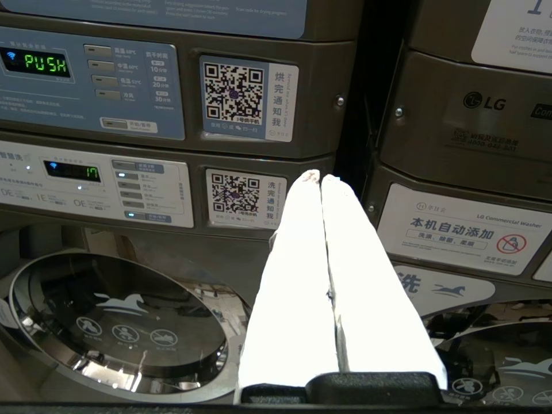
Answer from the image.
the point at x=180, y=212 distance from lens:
487 mm.
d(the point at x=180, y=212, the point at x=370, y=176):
242 mm.
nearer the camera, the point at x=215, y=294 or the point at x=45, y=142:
The point at x=45, y=142.
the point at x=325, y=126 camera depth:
409 mm.
